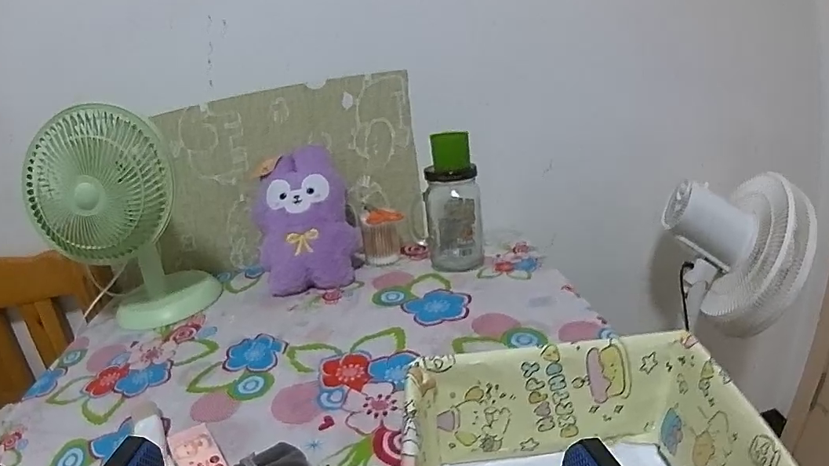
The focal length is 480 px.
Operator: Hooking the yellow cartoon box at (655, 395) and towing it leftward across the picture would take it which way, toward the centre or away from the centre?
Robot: toward the centre
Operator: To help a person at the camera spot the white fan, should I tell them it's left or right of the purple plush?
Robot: right
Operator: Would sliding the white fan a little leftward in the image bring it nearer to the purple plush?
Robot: yes
